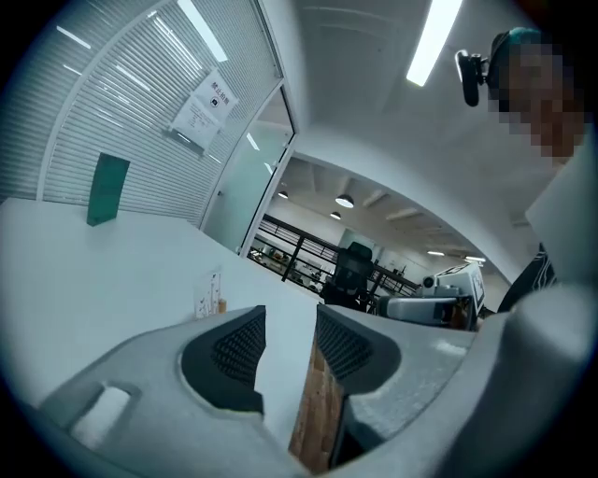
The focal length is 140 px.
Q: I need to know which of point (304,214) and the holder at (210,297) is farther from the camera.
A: point (304,214)
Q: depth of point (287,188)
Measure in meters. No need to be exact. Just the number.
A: 4.35
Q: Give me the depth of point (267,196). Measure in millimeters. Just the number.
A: 2047
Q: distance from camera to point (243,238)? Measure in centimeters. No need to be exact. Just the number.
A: 204
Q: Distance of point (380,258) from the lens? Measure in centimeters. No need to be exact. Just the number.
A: 417
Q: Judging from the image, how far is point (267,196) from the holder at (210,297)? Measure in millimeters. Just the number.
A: 1978
